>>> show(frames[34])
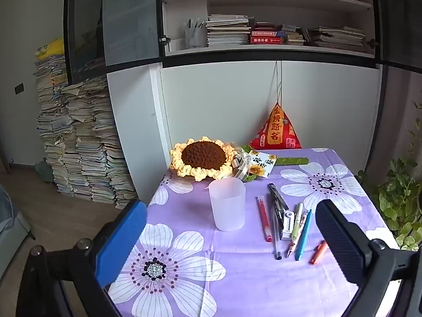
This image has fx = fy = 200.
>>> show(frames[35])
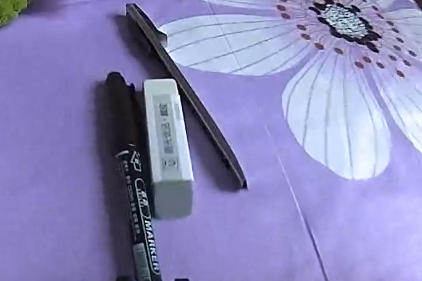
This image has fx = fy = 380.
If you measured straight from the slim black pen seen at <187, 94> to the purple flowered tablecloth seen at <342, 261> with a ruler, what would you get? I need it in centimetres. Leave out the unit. 10.0
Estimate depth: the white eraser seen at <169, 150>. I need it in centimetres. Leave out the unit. 14.9
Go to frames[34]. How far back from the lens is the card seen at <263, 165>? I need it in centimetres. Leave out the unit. 58.6
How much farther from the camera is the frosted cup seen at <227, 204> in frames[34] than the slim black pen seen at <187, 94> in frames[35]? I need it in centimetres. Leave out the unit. 19.8
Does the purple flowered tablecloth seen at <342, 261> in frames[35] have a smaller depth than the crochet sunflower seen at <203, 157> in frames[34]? yep
